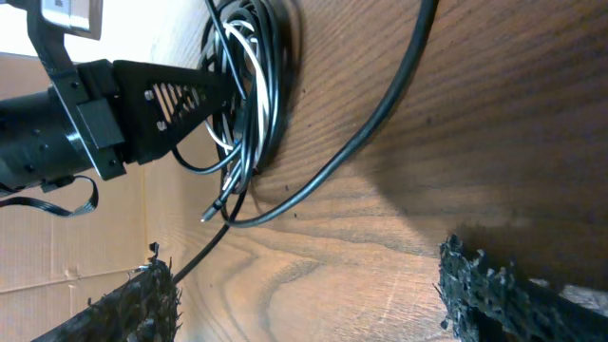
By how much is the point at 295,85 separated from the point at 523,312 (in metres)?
0.142

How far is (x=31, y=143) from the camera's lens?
0.562 ft

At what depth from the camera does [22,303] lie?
0.730m

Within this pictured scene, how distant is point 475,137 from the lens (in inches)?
3.49

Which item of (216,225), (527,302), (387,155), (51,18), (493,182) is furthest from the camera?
(216,225)

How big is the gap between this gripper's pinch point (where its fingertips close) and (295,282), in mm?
88

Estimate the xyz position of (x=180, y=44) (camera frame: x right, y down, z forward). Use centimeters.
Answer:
(-17.0, -17.7, 43.1)

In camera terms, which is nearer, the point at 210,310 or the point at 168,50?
the point at 210,310

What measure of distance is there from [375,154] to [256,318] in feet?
0.562

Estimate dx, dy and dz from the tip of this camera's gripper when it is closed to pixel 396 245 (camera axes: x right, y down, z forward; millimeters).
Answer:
(36, -7, 20)

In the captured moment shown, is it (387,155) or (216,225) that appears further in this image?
(216,225)

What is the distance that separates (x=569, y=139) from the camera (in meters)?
0.070

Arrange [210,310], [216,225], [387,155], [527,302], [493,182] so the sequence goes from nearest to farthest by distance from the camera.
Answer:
[527,302] → [493,182] → [387,155] → [216,225] → [210,310]

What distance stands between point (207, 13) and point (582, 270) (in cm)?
34.6

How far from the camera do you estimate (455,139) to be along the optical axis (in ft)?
0.308

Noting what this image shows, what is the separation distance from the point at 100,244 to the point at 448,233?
37.78 inches

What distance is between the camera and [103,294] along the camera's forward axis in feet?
2.674

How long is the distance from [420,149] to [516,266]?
4.3cm

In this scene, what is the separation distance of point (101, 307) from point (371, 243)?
93 millimetres

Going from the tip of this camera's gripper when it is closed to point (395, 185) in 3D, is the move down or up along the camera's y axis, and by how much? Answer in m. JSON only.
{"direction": "up", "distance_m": 0.029}

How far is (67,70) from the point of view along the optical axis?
0.162 metres

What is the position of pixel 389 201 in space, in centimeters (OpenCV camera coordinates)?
(3.3, 1.2, 11.7)

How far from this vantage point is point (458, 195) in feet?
0.307

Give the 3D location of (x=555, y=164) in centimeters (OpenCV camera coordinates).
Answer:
(6.1, -0.1, 7.3)

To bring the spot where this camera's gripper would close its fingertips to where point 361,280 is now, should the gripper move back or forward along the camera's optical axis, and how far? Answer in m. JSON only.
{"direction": "forward", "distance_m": 0.036}

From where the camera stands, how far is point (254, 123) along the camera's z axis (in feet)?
0.627

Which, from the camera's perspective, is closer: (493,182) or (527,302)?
(527,302)
